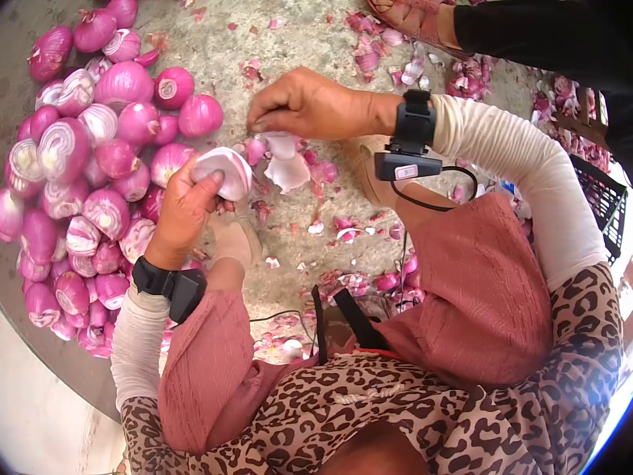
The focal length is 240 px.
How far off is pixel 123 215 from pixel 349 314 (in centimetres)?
41.5

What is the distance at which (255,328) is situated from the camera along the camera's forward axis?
712 millimetres

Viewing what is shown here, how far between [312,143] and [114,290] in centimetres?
46.7

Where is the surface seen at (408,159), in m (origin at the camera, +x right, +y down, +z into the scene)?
(0.092, -0.076, 0.220)

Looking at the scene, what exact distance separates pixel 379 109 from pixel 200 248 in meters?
0.487

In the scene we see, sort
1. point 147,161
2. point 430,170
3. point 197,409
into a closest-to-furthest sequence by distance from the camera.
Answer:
1. point 197,409
2. point 430,170
3. point 147,161

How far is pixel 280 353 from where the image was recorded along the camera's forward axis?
0.793 meters

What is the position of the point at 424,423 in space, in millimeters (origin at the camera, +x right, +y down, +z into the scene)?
(69, 114, 106)

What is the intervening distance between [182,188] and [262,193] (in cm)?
24.4

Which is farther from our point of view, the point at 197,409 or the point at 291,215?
the point at 291,215

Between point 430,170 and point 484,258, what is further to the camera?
point 430,170

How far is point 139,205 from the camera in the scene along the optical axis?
1.259ft

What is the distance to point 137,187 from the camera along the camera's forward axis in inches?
12.31

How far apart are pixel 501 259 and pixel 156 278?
348mm

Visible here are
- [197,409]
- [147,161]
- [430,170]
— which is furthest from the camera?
[147,161]

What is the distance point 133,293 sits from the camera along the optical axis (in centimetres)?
22.6

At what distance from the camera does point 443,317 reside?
185 millimetres

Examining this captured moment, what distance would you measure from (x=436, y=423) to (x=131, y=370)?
0.322 meters

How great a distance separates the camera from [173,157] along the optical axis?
13.22 inches

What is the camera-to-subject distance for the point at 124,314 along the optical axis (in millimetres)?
218

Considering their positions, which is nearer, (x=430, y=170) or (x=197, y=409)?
(x=197, y=409)

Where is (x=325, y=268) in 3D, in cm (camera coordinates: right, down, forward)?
(2.3, 7.7, 59.7)

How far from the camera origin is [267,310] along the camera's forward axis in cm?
65.9
